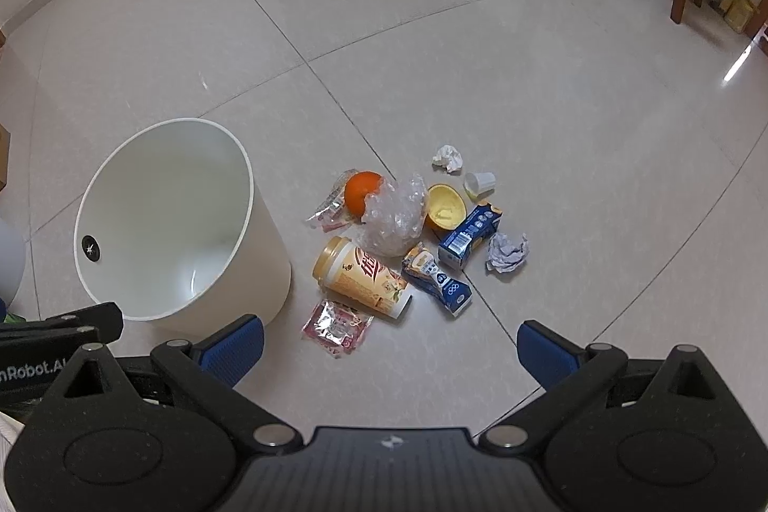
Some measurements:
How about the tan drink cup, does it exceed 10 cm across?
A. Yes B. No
B
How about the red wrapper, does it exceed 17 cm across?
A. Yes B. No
B
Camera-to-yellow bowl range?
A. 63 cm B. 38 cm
A
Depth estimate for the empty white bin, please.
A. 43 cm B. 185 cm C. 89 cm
A
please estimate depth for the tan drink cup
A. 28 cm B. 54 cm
B
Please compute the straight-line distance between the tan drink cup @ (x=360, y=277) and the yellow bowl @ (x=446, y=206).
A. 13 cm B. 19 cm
B
